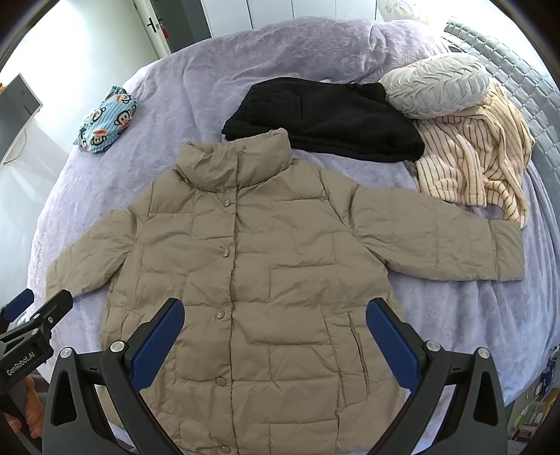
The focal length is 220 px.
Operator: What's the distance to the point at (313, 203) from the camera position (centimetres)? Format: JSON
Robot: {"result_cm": 39.2}
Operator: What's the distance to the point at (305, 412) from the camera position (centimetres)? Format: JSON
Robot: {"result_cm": 23.8}
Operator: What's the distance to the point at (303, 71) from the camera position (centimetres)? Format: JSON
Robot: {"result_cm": 59.8}
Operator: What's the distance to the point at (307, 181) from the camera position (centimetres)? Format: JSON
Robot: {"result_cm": 40.3}
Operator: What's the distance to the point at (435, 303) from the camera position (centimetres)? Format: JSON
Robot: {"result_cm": 31.0}
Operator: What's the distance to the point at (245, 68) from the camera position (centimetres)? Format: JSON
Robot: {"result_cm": 64.2}
